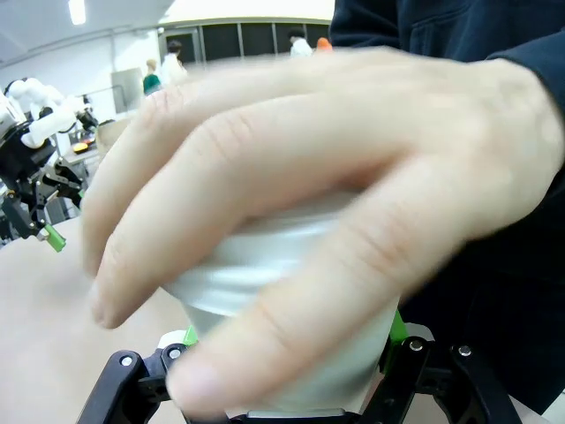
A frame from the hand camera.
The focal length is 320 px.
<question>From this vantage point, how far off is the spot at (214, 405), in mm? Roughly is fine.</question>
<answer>62 mm</answer>
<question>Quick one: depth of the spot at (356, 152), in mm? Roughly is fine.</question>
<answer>70 mm</answer>
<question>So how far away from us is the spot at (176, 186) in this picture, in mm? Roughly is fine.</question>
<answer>69 mm</answer>
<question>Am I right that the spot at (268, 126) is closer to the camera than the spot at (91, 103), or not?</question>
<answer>yes</answer>
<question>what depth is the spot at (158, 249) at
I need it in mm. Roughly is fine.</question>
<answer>70 mm</answer>
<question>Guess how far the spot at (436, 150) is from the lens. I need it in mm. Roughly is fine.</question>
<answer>70 mm</answer>
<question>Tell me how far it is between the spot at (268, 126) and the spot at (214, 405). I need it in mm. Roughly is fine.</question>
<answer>62 mm</answer>
